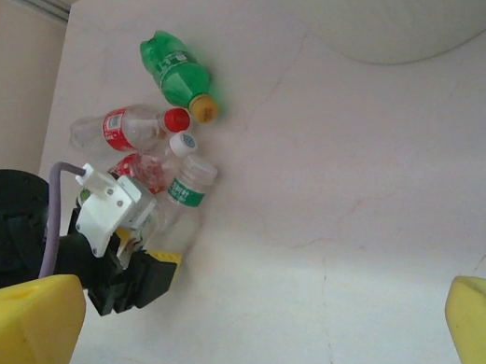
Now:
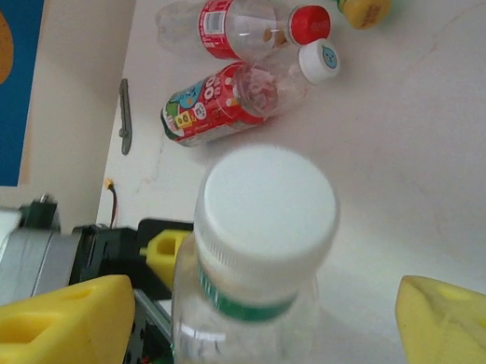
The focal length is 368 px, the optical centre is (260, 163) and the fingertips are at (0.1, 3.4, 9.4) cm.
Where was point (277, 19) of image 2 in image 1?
[157, 118]
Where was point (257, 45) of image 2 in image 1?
[145, 138]
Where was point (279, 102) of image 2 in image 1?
[164, 176]
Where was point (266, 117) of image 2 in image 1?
[157, 187]
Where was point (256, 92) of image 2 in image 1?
[147, 171]
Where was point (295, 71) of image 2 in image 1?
[168, 152]
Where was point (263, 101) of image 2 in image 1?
[153, 176]
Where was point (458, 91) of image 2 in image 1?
[261, 149]
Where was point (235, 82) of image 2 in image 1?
[131, 166]
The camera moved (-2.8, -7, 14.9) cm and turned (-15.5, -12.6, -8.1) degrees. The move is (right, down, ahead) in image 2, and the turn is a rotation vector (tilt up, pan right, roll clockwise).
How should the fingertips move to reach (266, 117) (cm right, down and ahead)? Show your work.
Match in image 1: (157, 187)
Lens distortion: small
Corrected for the turn = (157, 187) rotated by (15.5, 12.6, 8.1) degrees = (244, 78)
Shift in y = 78 − 117 = -39 px
Pixels from centre = 78 − 163 = -85 px
Depth = (focal length × move down − pixels from centre × move ahead) / shift = (368 × (-7) − (-85) × 14.9) / (-39) = (-2576 − (-1266.5)) / (-39) = -1309.5 / (-39) = 33.6 cm
Right of the camera = (x − centre x) × depth / focal length = (266 − 260) × 33.6 / 368 = 0.5 cm
Down from the camera = (y − centre y) × depth / focal length = (117 − 163) × 33.6 / 368 = -4.2 cm
From the fingertips = (right, down, depth) − fingertips = (0.5, -4.2, 33.6) − (0.1, 3.4, 9.4) = (0.4, -7.6, 24.2) cm
Is that point where the fingertips would close? no
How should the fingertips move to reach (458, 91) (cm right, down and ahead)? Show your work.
Match in image 1: (261, 149)
Lens distortion: small
Corrected for the turn = (261, 149) rotated by (15.5, 12.6, 8.1) degrees = (355, 50)
Shift in x = 355 − 458 = -103 px
Pixels from centre = 355 − 260 = 95 px
Depth = (focal length × move right − pixels from centre × move ahead) / shift = (368 × (-2.8) − 95 × 14.9) / (-103) = (-1030.4 − 1415.5) / (-103) = -2445.9 / (-103) = 23.7 cm
Right of the camera ≈ 12.9 cm
Down from the camera ≈ -4.7 cm
From the fingertips = (right, down, depth) − fingertips = (12.9, -4.7, 23.7) − (0.1, 3.4, 9.4) = (12.8, -8.1, 14.3) cm
Is that point where the fingertips would close? no
